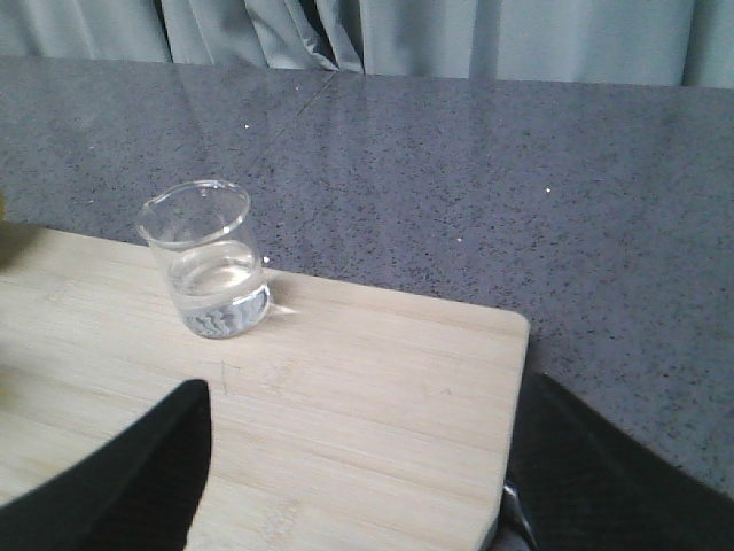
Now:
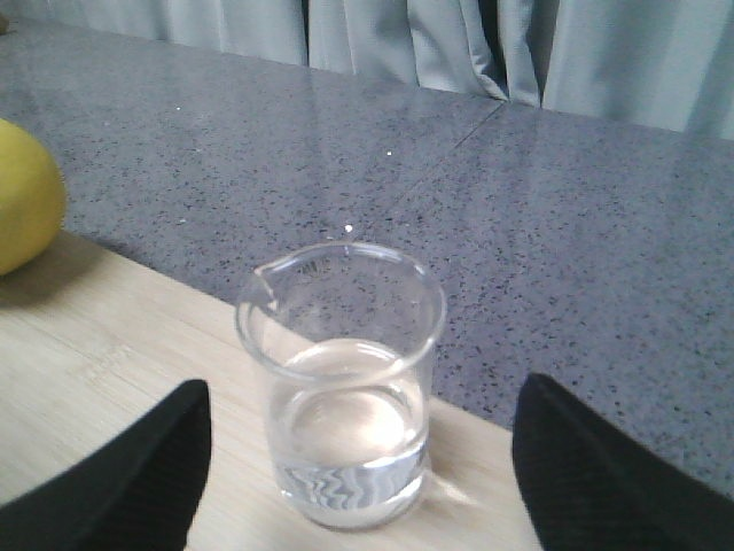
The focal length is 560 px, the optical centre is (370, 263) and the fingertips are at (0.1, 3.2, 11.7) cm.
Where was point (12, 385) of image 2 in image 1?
[1, 314]
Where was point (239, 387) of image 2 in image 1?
[154, 287]
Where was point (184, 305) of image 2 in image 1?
[107, 251]
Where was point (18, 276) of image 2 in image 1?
out of view
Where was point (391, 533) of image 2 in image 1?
[251, 333]
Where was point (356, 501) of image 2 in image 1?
[230, 322]
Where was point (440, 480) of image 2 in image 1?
[278, 306]
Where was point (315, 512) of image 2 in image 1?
[208, 333]
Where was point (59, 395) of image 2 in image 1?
[33, 313]
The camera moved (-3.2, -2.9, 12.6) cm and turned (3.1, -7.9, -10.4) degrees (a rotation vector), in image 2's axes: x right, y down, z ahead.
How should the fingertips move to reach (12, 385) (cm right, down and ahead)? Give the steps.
Same point in image 1: (1, 314)
Lens distortion: small
Corrected for the turn = (1, 314) rotated by (-3.1, 7.9, 10.4) degrees = (96, 283)
Shift in y = 283 − 385 = -102 px
Pixels from centre = 283 − 263 = 20 px
Depth = (focal length × move down − pixels from centre × move ahead) ÷ shift = (560 × (-2.9) − 20 × 12.6) ÷ (-102) = (-1624 − 252) ÷ (-102) = -1876 ÷ (-102) = 18.4 cm
Right of the camera = (x − centre x) × depth ÷ focal length = (12 − 370) × 18.4 ÷ 560 = -11.8 cm
Down from the camera = (y − centre y) × depth ÷ focal length = (385 − 263) × 18.4 ÷ 560 = 4.0 cm
Offset = (right, down, depth) − fingertips = (-11.8, 4.0, 18.4) − (0.1, 3.2, 11.7) = (-11.9, 0.8, 6.7) cm
Is that point where the fingertips would close? no
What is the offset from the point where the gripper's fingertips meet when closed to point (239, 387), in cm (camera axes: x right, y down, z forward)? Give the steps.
Same point in image 1: (154, 287)
Lens distortion: small
Corrected for the turn = (154, 287) rotated by (-3.1, 7.9, 10.4) degrees = (235, 285)
Shift in y = 285 − 387 = -102 px
Pixels from centre = 285 − 263 = 22 px
Depth = (focal length × move down − pixels from centre × move ahead) ÷ shift = (560 × (-2.9) − 22 × 12.6) ÷ (-102) = (-1624 − 277.2) ÷ (-102) = -1901.2 ÷ (-102) = 18.6 cm
Right of the camera = (x − centre x) × depth ÷ focal length = (239 − 370) × 18.6 ÷ 560 = -4.4 cm
Down from the camera = (y − centre y) × depth ÷ focal length = (387 − 263) × 18.6 ÷ 560 = 4.1 cm
Offset = (right, down, depth) − fingertips = (-4.4, 4.1, 18.6) − (0.1, 3.2, 11.7) = (-4.5, 0.9, 6.9) cm
Is that point where the fingertips would close? no
